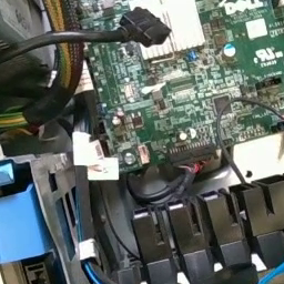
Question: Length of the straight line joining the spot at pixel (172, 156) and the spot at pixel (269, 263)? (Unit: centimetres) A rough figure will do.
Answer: 10

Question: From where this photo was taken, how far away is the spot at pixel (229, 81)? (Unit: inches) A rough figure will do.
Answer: 12

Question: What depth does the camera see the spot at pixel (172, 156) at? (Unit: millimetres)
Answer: 307

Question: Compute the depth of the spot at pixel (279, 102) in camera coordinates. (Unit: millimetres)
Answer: 312

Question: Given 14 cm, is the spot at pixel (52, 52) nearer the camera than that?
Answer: no

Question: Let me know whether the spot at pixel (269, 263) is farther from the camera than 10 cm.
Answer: yes

